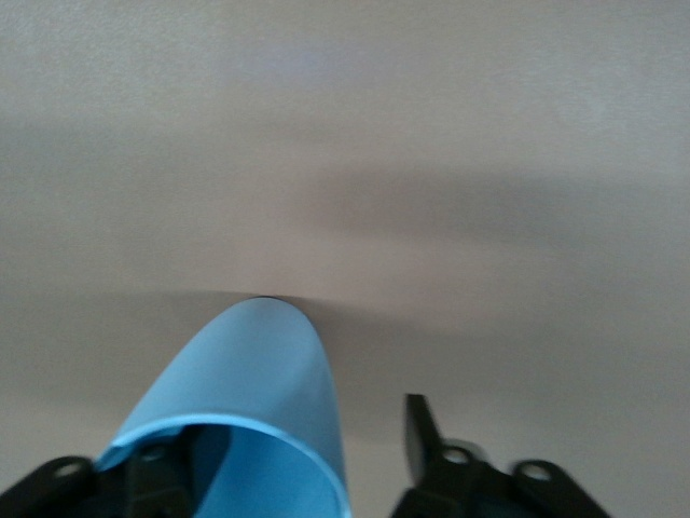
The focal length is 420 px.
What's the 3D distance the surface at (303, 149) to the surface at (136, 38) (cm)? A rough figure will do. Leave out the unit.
8
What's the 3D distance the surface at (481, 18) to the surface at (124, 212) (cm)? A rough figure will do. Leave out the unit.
18
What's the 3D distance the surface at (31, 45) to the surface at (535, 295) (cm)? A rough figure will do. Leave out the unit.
25
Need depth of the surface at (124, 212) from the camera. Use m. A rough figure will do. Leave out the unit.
0.19
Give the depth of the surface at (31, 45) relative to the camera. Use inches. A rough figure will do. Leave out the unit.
7
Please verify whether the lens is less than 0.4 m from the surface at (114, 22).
yep
